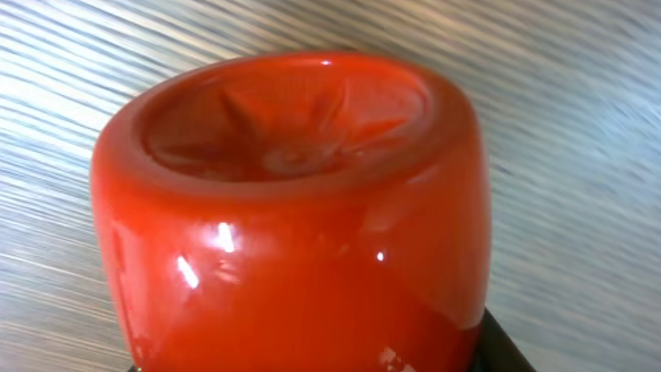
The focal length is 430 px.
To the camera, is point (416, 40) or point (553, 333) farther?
point (553, 333)

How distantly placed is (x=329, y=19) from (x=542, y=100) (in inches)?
1.96

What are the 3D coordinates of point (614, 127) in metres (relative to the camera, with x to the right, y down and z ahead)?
(0.064, -0.013, 0.093)

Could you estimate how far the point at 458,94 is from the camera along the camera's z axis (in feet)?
0.292

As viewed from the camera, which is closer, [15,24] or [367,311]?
[367,311]

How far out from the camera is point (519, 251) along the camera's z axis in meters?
0.116

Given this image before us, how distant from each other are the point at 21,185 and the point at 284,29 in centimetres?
8.6

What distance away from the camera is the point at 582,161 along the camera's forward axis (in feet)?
0.325

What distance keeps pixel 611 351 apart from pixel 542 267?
0.047m

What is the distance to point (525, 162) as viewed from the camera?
101mm

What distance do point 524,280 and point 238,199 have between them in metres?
0.094

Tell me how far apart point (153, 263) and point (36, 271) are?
99mm

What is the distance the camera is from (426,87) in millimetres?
85

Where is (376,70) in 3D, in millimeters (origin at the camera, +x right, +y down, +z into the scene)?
(9, -23, 84)

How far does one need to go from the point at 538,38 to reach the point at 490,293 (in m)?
0.074

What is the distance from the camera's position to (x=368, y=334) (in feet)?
0.201

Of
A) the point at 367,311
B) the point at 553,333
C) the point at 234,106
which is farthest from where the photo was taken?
the point at 553,333

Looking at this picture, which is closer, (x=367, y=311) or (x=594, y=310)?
(x=367, y=311)

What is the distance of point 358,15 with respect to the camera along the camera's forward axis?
8.5 centimetres

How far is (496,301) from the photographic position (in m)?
0.127

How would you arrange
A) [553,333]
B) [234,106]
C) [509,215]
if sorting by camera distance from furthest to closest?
[553,333] → [509,215] → [234,106]

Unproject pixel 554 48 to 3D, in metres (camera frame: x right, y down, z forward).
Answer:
(0.046, -0.028, 0.085)

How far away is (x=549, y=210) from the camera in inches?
4.24
